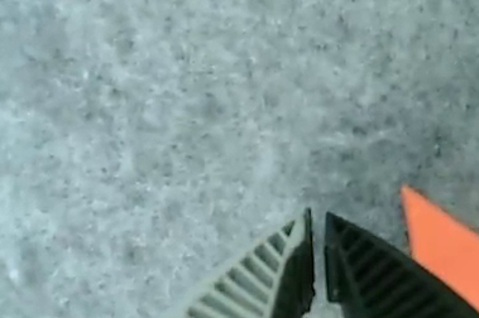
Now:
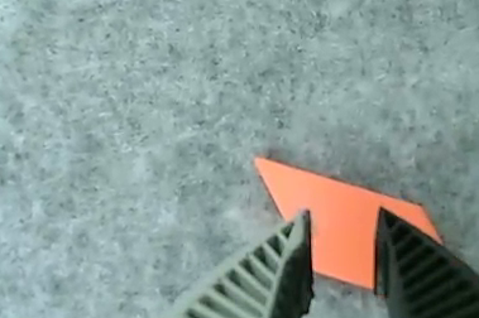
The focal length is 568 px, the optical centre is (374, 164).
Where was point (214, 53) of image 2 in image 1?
[386, 41]
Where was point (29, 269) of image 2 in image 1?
[100, 222]
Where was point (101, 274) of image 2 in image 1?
[184, 251]
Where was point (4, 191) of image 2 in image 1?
[87, 124]
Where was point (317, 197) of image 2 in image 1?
[459, 255]
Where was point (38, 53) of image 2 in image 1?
out of view
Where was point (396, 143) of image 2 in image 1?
out of view
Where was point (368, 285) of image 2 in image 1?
out of view
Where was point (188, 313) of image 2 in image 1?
on the gripper
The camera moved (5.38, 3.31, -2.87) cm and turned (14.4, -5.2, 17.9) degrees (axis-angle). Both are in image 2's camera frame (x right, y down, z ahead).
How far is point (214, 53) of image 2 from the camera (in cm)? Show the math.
Match in image 1: (386, 41)
Lens distortion: small
With the camera's turn undone = (386, 41) rotated by (-14.4, 5.2, -17.9) degrees = (421, 178)
Shift in x = 421 − 214 = 207 px
Pixels from centre = 421 − 374 = 47 px
Depth = (focal length × move right − pixels from centre × move ahead) ÷ shift = (568 × 5.38 − 47 × (-2.87)) ÷ 207 = (3055.84 − (-134.89)) ÷ 207 = 3190.73 ÷ 207 = 15.4 cm
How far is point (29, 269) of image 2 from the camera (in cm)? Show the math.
Match in image 1: (100, 222)
Lens distortion: small
With the camera's turn undone = (100, 222) rotated by (-14.4, 5.2, -17.9) degrees = (197, 445)
Shift in y = 445 − 269 = 176 px
Pixels from centre = 445 − 164 = 281 px
Depth = (focal length × move down − pixels from centre × move ahead) ÷ shift = (568 × 3.31 − 281 × (-2.87)) ÷ 176 = (1880.08 − (-806.47)) ÷ 176 = 2686.55 ÷ 176 = 15.3 cm
